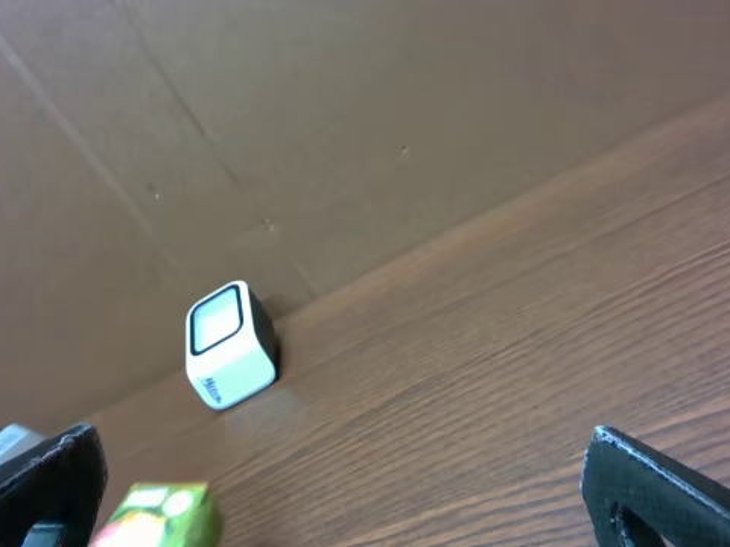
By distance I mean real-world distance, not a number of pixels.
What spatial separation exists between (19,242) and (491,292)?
61.7 centimetres

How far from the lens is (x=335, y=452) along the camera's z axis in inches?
15.62

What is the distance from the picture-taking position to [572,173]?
589 mm

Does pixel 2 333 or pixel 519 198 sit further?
pixel 2 333

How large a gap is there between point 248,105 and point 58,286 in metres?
0.38

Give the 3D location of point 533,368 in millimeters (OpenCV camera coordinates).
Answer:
(122, 69, 364)

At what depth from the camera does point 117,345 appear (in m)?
0.72

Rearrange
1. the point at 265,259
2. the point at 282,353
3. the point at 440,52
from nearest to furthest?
the point at 440,52
the point at 282,353
the point at 265,259

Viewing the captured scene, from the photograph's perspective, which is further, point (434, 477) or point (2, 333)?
point (2, 333)

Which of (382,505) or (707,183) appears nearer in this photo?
(382,505)

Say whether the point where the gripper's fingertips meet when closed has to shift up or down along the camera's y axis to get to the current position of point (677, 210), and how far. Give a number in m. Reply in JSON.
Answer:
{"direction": "up", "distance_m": 0.089}

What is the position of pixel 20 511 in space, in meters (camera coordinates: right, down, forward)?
(-0.050, 0.035, 0.069)

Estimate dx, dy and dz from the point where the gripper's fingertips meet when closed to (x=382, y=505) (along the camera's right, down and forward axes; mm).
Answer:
(16, 120, 235)

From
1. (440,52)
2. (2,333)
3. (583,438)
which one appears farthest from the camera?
(2,333)

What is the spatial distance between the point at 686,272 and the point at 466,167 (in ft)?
0.94

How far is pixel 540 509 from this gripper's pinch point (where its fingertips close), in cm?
22.7

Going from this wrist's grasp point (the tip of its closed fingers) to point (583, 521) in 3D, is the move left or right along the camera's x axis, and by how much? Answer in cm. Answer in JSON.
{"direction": "right", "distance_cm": 11.7}

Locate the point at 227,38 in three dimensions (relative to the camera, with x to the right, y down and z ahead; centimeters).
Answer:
(-15.2, -26.0, 53.5)

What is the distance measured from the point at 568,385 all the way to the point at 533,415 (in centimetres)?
3.2

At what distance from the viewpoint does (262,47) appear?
0.54 meters

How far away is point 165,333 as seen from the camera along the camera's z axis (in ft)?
2.32

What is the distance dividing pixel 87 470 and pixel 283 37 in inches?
21.15

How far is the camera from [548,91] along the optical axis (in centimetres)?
56.0

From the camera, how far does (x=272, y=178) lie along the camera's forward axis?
0.60m

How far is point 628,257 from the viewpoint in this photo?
41.2 cm

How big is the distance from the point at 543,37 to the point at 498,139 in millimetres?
114

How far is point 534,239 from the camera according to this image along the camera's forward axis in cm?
51.2
